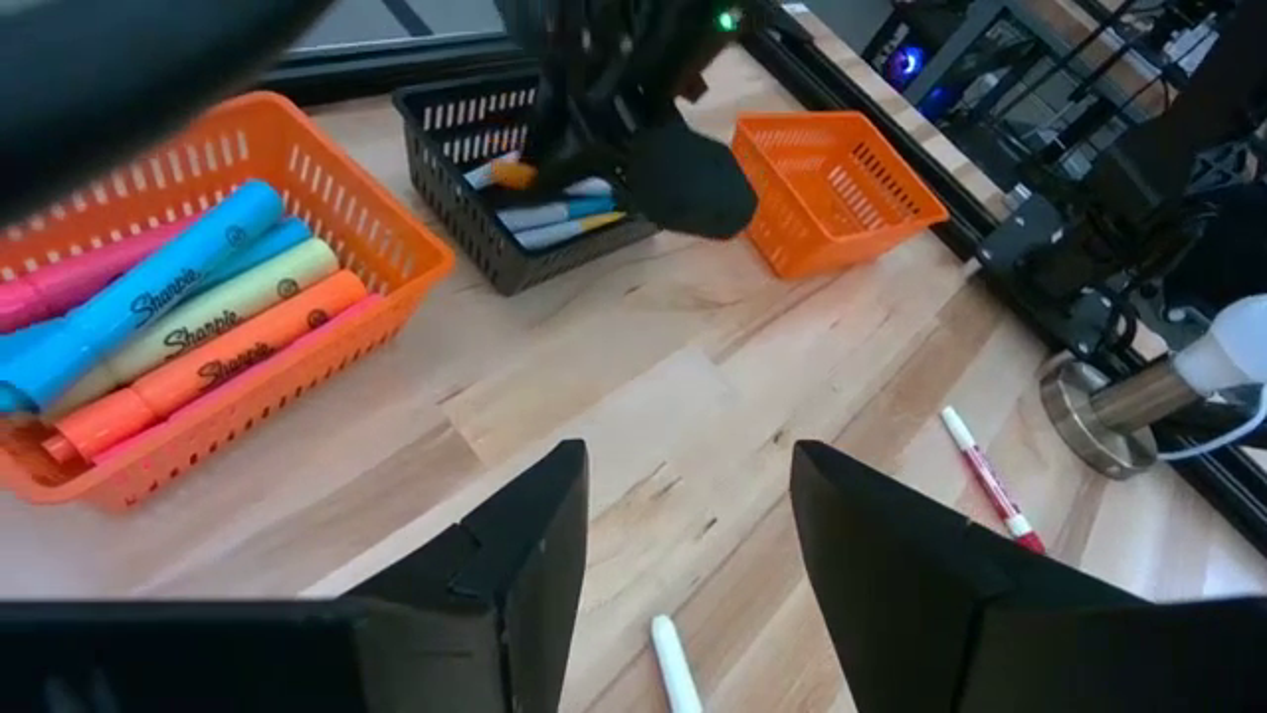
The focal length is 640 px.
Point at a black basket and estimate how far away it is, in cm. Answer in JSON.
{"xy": [464, 115], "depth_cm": 34.1}
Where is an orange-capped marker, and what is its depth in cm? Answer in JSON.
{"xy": [121, 414], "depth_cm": 21.5}
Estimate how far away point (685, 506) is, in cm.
31.0
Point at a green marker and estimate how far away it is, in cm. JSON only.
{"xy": [274, 280], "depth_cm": 26.2}
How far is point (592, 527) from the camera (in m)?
0.285
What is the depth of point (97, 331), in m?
0.211
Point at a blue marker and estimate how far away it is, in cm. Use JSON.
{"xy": [64, 353], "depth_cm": 20.3}
